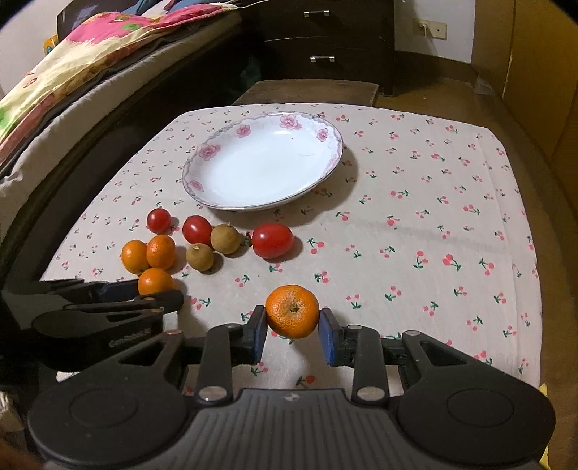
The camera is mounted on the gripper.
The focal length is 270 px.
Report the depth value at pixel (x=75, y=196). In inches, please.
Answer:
13.8in.
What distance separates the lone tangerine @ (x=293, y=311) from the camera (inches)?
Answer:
5.6in.
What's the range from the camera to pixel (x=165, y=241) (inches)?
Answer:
9.6in.
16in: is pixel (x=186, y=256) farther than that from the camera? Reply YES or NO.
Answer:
NO.
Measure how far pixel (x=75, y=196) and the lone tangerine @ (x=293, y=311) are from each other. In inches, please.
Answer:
17.6in.
